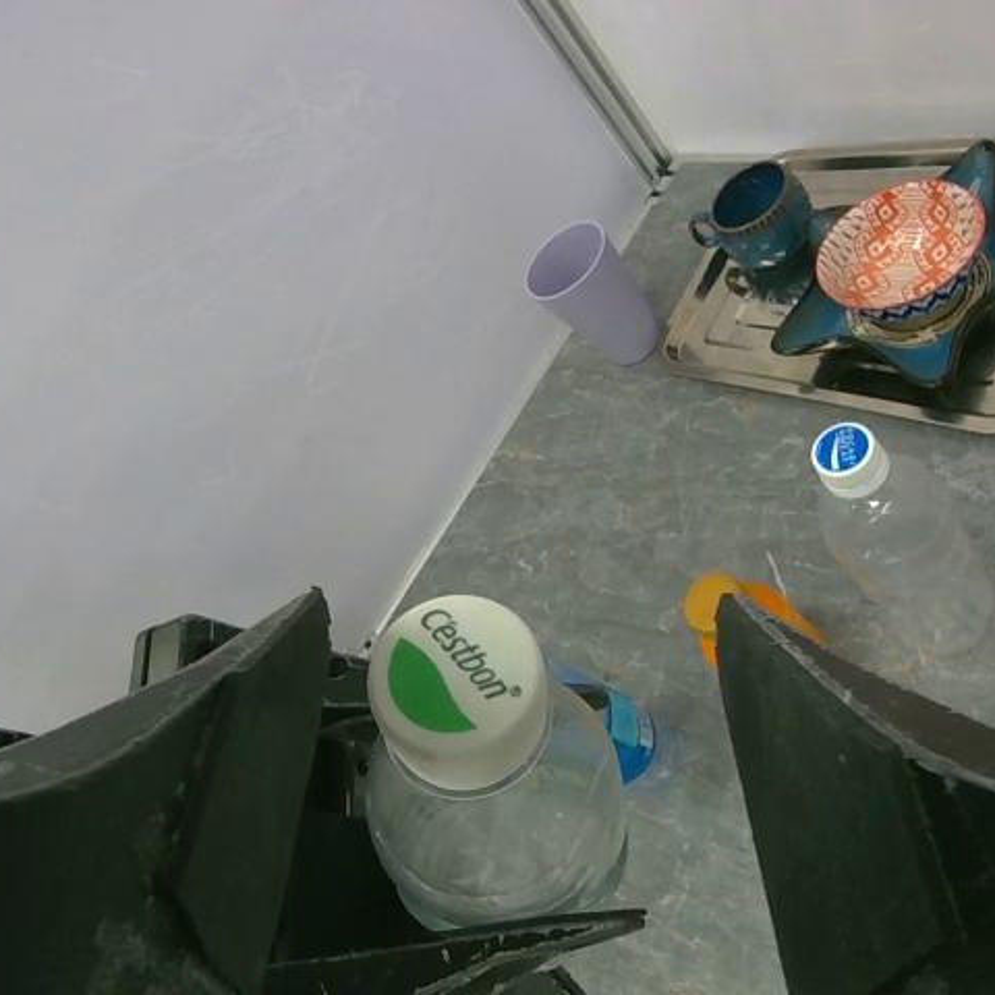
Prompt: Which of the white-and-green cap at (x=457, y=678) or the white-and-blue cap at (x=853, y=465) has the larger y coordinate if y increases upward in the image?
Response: the white-and-blue cap

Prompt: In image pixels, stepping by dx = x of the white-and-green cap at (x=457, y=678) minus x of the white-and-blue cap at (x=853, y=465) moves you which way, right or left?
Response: left

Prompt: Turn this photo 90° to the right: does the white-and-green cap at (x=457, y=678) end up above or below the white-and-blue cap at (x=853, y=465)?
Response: above

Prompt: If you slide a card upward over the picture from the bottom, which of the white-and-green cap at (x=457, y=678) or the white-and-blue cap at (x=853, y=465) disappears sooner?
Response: the white-and-green cap

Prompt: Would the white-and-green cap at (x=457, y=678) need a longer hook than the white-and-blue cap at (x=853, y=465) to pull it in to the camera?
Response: no

